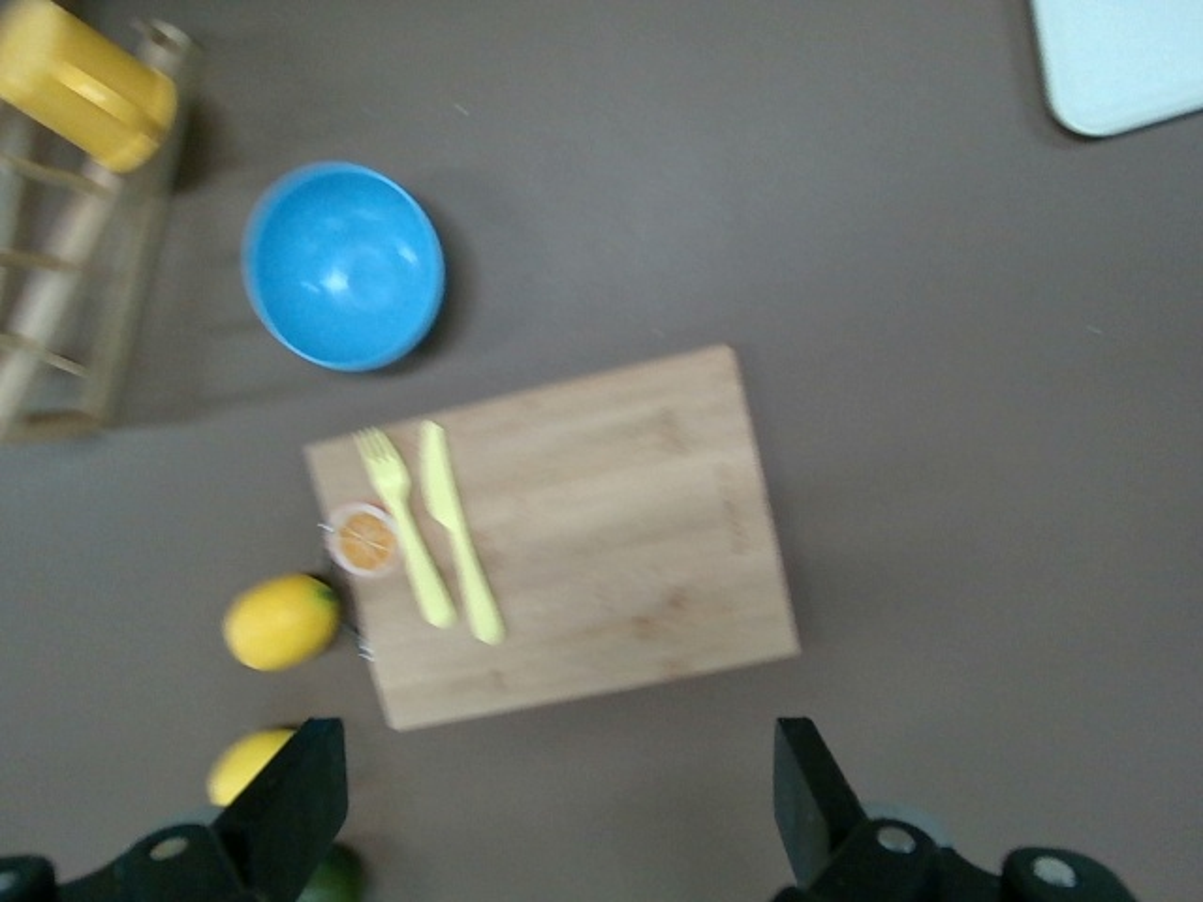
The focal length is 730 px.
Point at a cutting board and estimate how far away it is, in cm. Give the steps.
Position in the image: (611, 487)
Edges: (352, 587), (765, 498)
Apparent size = sqrt((765 - 352)^2 + (587 - 498)^2) = 422 px
Real size: about 32.6 cm
Depth = focal length * real size / apparent size = 730 * 32.6 / 422 = 56.4 cm
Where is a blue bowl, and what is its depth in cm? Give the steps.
Position in the image: (341, 248)
Edges: (251, 220), (437, 313)
Apparent size = sqrt((437 - 251)^2 + (313 - 220)^2) = 208 px
Real size: about 14.2 cm
Depth = focal length * real size / apparent size = 730 * 14.2 / 208 = 49.8 cm
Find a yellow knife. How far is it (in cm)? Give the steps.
Position in the image: (440, 493)
Edges: (422, 426), (489, 643)
Apparent size = sqrt((489 - 422)^2 + (643 - 426)^2) = 227 px
Real size: about 17.5 cm
Depth = focal length * real size / apparent size = 730 * 17.5 / 227 = 56.3 cm
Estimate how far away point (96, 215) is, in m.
0.509
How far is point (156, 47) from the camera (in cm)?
51.3
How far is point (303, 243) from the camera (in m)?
0.521
